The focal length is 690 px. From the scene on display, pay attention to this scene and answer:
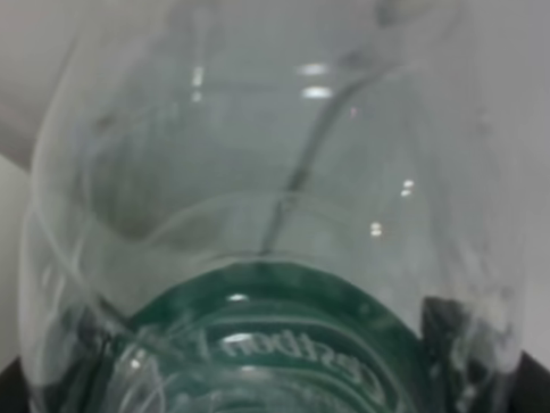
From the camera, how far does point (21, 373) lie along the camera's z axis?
0.10 m

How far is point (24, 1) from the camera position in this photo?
33.3cm

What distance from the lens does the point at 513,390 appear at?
0.09 metres

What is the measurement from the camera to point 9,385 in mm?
92

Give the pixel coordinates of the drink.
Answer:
(265,148)

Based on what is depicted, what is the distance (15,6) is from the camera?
33.5cm

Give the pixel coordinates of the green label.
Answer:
(276,345)

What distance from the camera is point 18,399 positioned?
88mm
